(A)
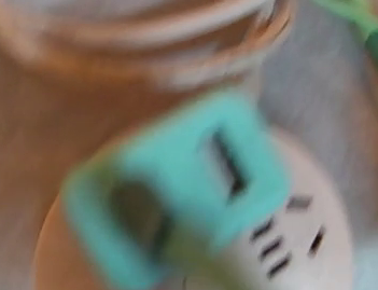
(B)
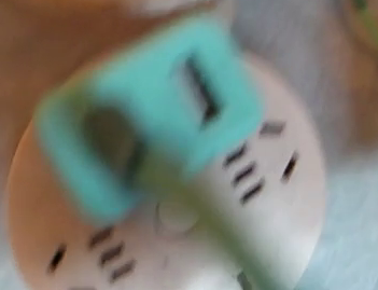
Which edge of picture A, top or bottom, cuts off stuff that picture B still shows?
Bottom.
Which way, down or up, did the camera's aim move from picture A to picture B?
Down.
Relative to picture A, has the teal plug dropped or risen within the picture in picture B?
Risen.
